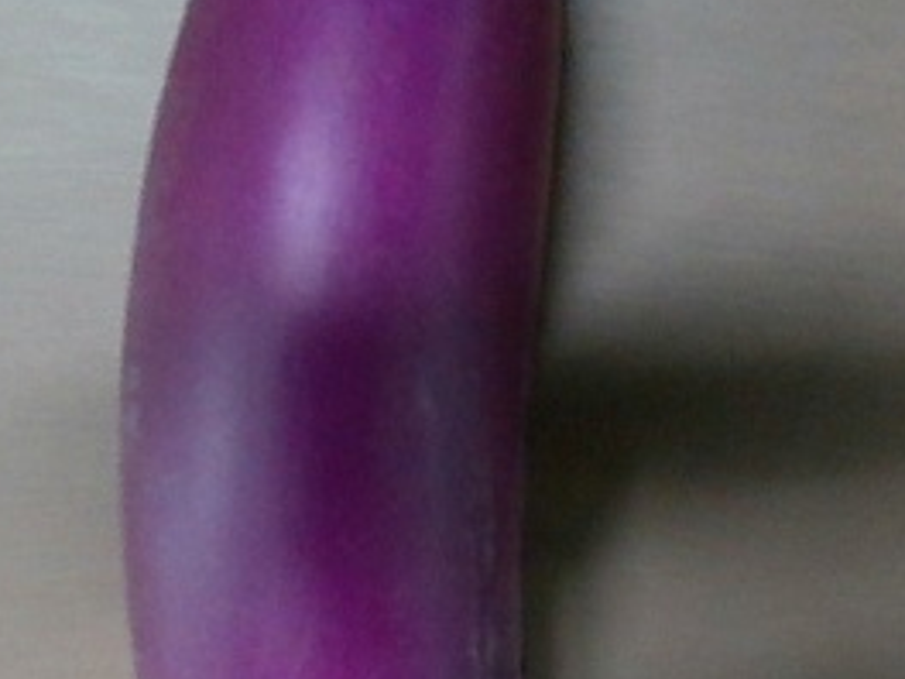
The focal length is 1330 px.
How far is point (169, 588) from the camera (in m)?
0.12
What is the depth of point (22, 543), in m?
0.17
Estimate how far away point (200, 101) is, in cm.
11.3
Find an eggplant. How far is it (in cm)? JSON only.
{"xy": [351, 159], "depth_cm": 10.7}
